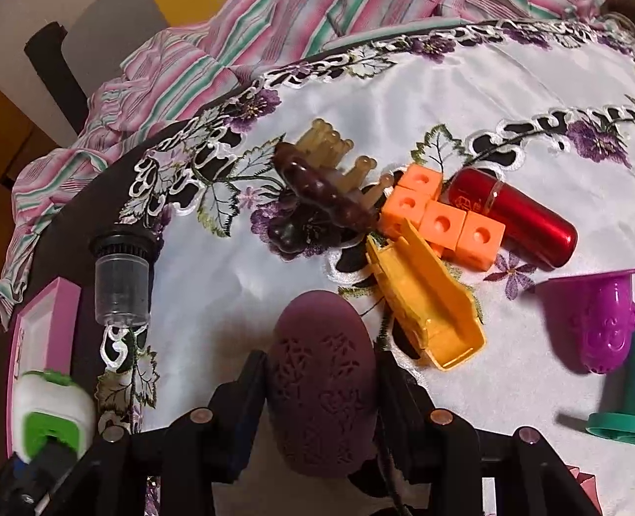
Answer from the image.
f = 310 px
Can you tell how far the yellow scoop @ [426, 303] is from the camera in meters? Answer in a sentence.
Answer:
The yellow scoop @ [426, 303] appears at a camera distance of 0.121 m.
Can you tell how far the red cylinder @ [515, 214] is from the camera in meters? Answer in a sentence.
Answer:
The red cylinder @ [515, 214] appears at a camera distance of 0.122 m.
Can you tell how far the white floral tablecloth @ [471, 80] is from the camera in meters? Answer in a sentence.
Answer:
The white floral tablecloth @ [471, 80] appears at a camera distance of 0.202 m.
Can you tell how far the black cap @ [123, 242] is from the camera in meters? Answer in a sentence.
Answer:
The black cap @ [123, 242] appears at a camera distance of 0.183 m.
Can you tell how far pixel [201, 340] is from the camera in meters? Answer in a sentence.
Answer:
Pixel [201, 340] appears at a camera distance of 0.165 m.
